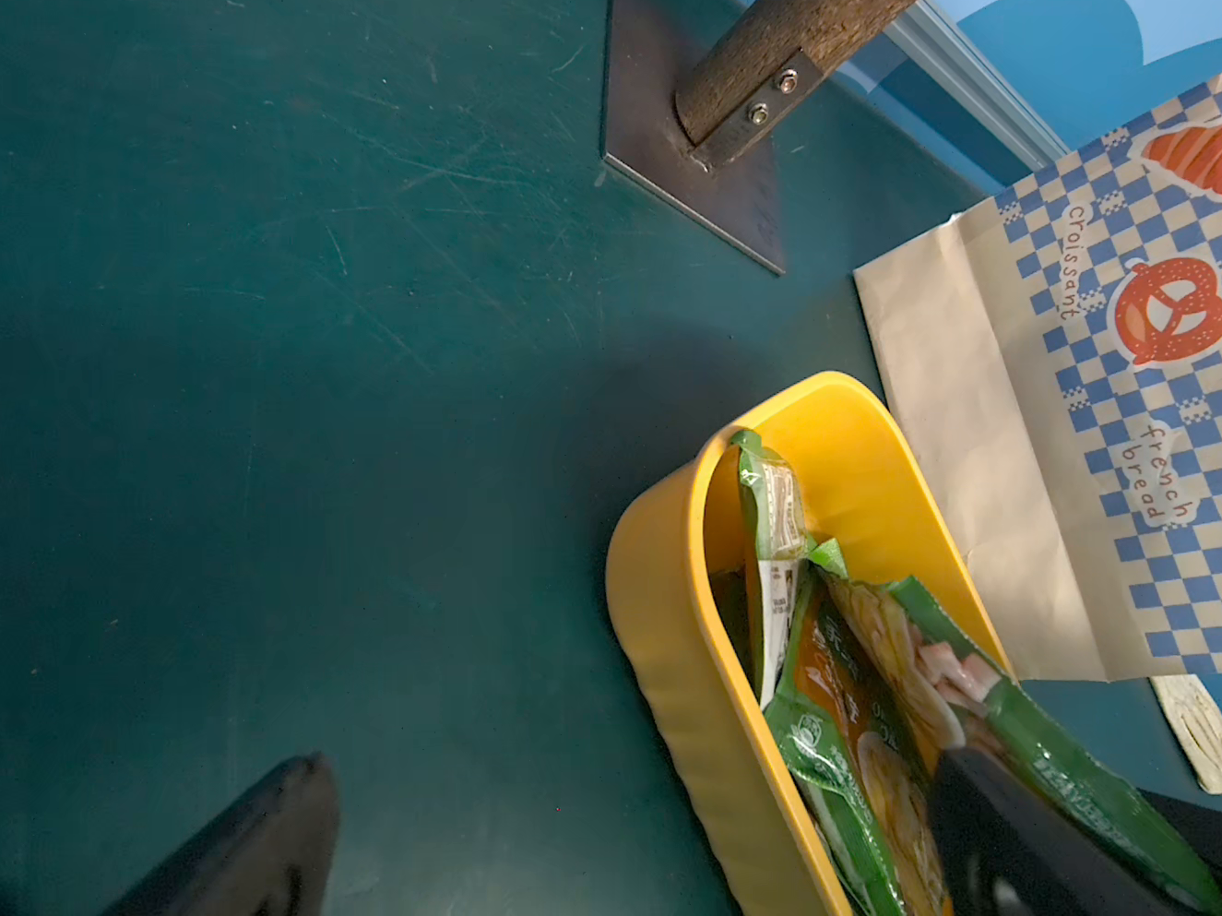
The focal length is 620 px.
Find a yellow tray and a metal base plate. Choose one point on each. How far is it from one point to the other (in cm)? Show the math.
Yellow tray: pixel (824, 422), depth ≈ 26.9 cm
Metal base plate: pixel (726, 198), depth ≈ 35.1 cm
Offset in the image plane ≈ 11.9 cm
Depth offset = 35.1 − 26.9 = 8.2 cm
Straight-line distance = √(offset in the image plane² + depth offset²) = √(11.9² + 8.2²) = 14.5 cm
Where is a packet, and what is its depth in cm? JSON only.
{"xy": [959, 695], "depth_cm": 20.3}
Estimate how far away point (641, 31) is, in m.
0.35
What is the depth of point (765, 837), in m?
0.18
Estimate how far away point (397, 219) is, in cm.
22.1
